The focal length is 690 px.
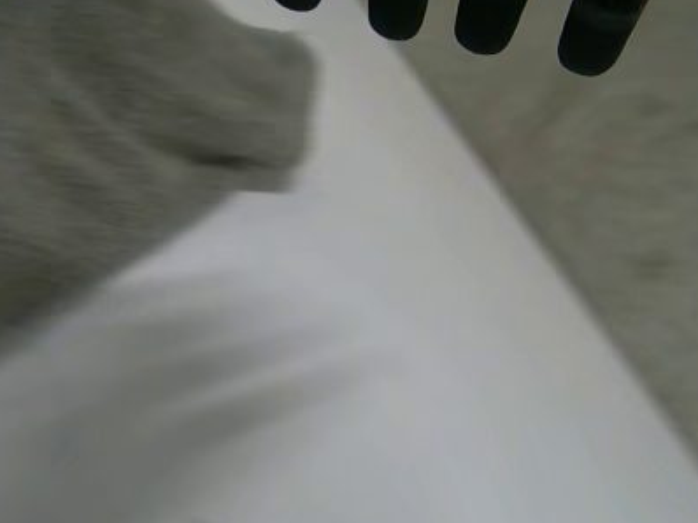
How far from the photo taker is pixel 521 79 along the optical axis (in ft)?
2.274

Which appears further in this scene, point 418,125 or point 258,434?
point 418,125

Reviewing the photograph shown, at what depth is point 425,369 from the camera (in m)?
0.425

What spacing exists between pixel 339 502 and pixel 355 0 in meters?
0.596

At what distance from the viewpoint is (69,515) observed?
23.4cm

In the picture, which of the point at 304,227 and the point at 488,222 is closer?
the point at 304,227

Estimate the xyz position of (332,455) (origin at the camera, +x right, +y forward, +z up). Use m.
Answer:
(-0.008, 0.330, -0.093)

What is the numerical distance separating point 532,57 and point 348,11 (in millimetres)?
190

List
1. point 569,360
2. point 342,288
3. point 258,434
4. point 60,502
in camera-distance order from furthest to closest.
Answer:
point 569,360
point 342,288
point 258,434
point 60,502

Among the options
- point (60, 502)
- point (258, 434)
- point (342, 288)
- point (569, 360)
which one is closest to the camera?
point (60, 502)

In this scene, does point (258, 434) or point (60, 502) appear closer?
point (60, 502)

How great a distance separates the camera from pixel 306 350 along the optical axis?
36.1 cm

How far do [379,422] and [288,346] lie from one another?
0.209ft

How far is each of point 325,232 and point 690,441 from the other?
414 mm

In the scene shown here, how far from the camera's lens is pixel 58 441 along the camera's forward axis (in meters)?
0.247

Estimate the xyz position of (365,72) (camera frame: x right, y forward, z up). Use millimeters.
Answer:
(14, 653, 175)

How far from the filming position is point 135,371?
0.938 ft

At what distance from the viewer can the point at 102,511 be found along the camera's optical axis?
0.797 ft

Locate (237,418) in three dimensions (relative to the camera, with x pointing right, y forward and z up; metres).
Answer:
(-0.050, 0.307, -0.071)

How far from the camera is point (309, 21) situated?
636 millimetres

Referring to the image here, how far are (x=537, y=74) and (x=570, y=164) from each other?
0.092 meters

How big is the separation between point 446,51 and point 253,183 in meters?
0.397

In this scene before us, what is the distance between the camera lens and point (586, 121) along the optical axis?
0.664m
